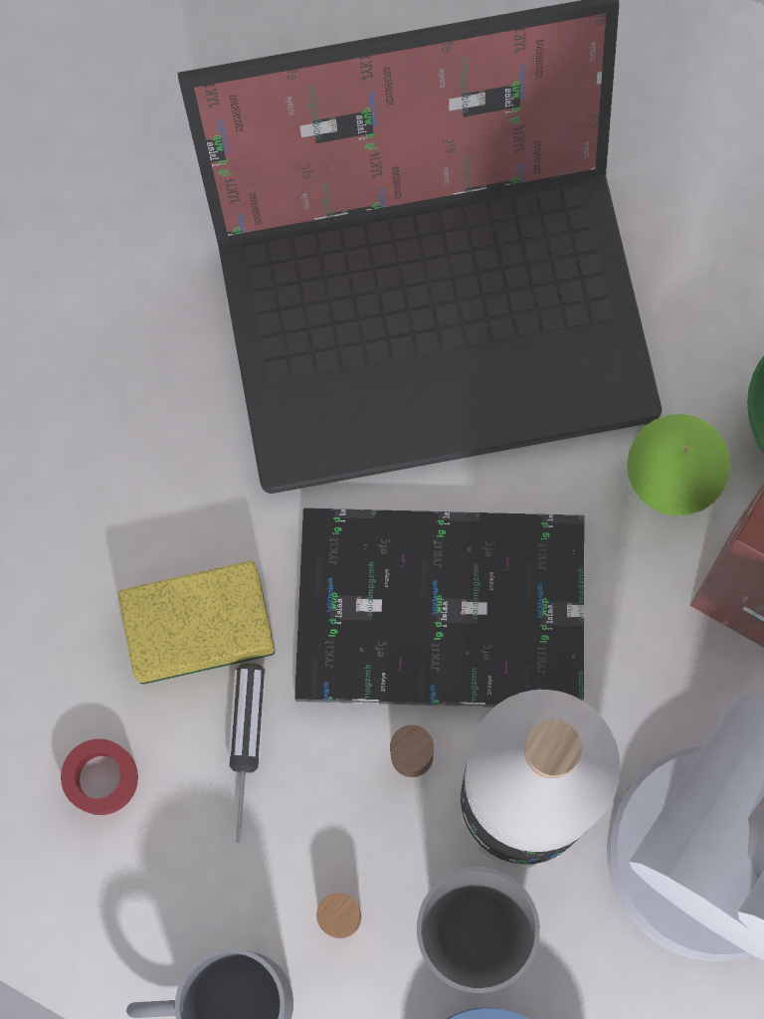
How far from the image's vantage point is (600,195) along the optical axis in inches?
53.59

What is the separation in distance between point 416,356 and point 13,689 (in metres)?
0.38

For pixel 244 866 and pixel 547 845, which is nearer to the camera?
pixel 547 845

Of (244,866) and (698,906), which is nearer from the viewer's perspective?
(698,906)

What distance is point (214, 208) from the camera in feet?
4.33

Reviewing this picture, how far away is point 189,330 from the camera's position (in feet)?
4.44

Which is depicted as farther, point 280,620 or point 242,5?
point 242,5

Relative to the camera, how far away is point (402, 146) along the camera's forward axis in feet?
4.25

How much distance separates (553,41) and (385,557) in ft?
1.25

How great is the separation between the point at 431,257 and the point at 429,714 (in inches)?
13.64

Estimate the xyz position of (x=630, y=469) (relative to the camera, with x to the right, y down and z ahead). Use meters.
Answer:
(0.177, -0.029, 1.275)

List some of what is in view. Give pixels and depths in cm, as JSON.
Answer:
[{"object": "sponge", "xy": [196, 622], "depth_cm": 126.3}, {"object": "laptop", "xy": [423, 244], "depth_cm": 135.3}]

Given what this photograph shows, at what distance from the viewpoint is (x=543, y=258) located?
53.06 inches

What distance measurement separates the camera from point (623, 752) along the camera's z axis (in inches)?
49.74

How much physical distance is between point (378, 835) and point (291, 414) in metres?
0.31

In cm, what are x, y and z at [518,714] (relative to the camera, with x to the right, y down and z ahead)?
(7.8, 11.6, 101.2)

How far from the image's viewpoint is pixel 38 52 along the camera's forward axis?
4.645 ft

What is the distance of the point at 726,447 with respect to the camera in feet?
4.17
